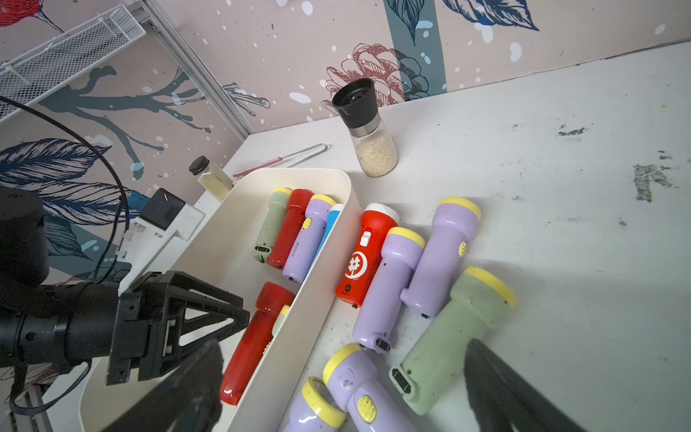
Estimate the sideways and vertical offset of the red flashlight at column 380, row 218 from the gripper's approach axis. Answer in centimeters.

Shift 4.3 centimeters to the right and 5.0 centimeters down.

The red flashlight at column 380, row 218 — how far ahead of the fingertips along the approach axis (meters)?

0.201 meters along the approach axis.

